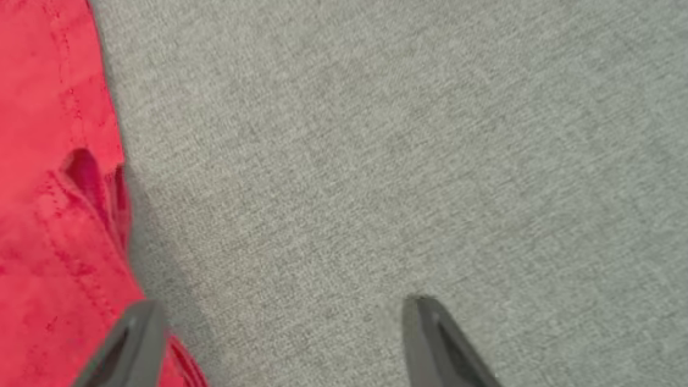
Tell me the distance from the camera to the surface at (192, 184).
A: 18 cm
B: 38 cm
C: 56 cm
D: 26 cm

A

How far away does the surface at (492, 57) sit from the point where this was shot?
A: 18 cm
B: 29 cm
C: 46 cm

A

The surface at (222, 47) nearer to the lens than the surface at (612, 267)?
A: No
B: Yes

A

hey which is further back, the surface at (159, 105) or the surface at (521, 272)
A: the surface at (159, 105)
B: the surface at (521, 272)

A

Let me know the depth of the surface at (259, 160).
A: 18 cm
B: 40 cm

A

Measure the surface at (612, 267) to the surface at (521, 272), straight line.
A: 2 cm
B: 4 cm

A

